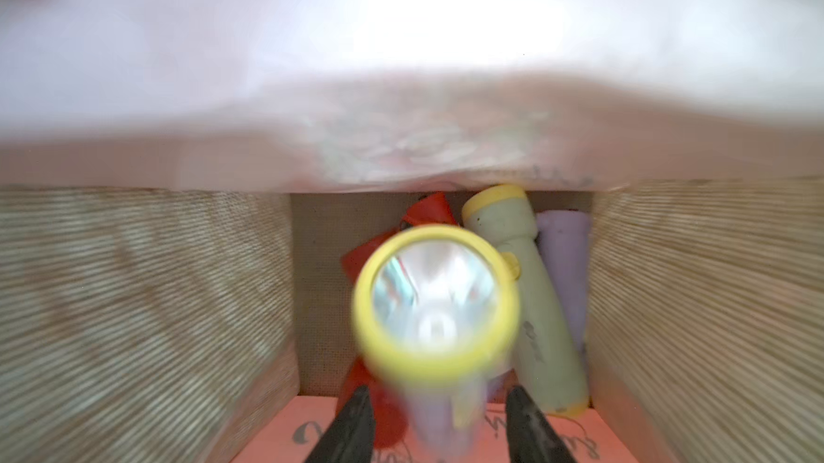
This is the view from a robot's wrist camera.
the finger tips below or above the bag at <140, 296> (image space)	below
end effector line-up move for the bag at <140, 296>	left: 10.6 cm, up: 1.4 cm
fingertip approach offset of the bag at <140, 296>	2.6 cm
